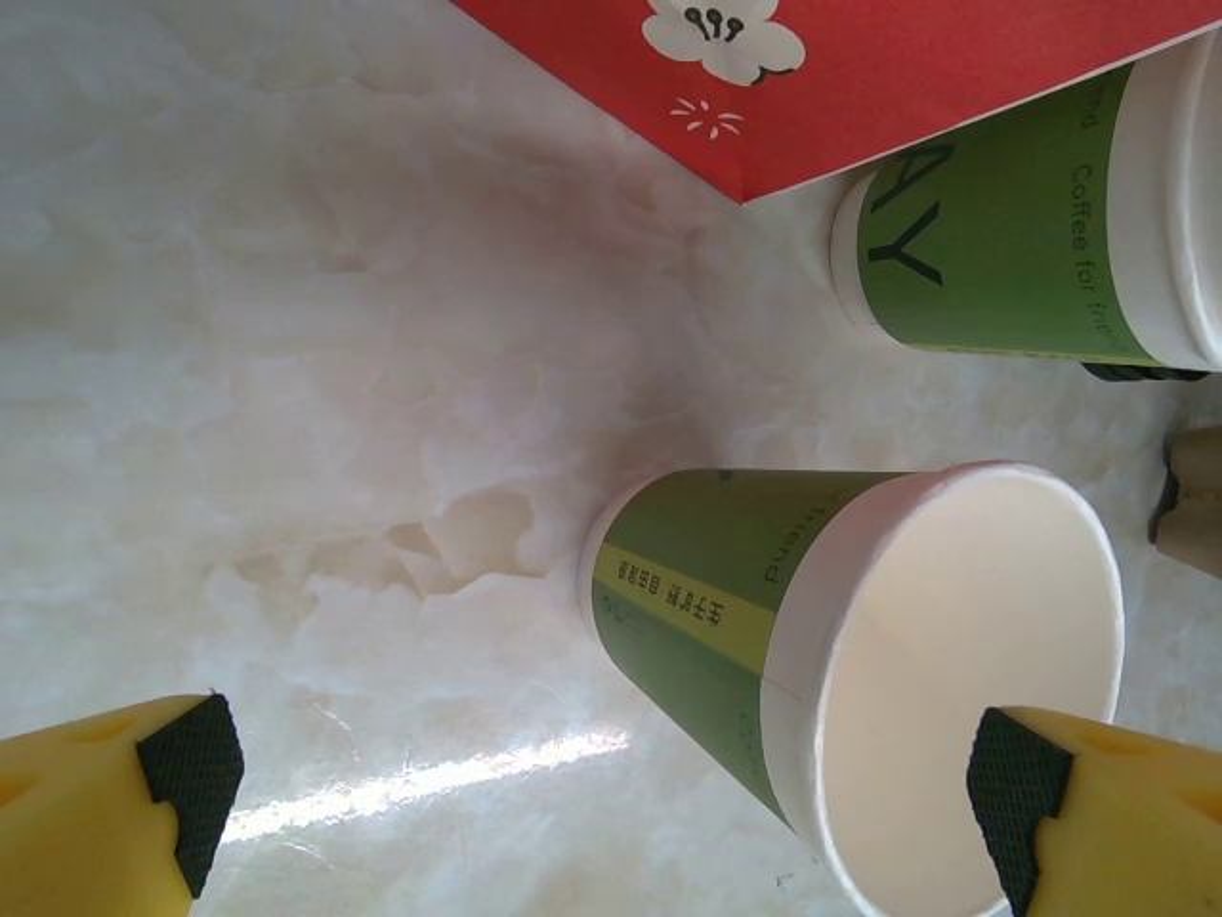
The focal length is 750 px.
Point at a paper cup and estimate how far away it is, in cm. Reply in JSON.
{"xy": [825, 625], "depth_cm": 11.9}
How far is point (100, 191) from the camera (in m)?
0.157
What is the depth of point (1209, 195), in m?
0.146
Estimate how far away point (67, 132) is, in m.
0.154
